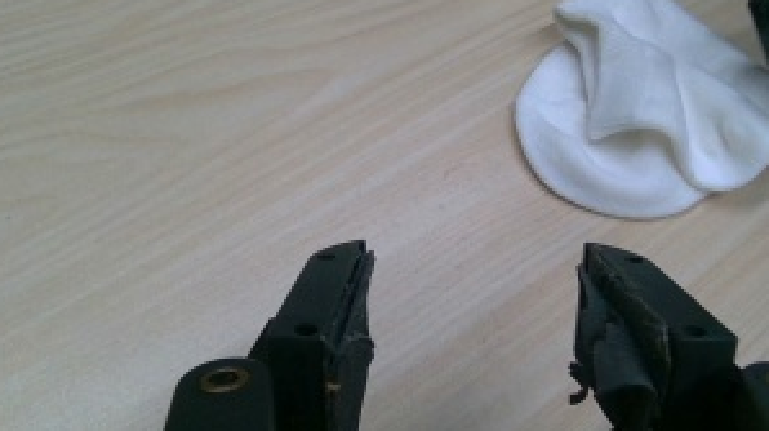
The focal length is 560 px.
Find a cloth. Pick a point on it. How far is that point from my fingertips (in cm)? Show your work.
Where the fingertips would meet: pixel (476, 298), depth ~ 11.4 cm
Cloth: pixel (654, 112), depth ~ 17.9 cm
Ahead = object depth - fingertip depth = 17.9 - 11.4 = 6.5 cm
Right of the fingertips ~ 6.3 cm
Down from the fingertips ~ -5.5 cm
Distance = sqrt(ahead**2 + right**2 + down**2) = sqrt(6.5**2 + 6.3**2 + (-5.5)**2) = 10.6 cm
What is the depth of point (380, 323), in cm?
14.8
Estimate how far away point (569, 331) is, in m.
0.153
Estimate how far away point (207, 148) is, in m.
0.173
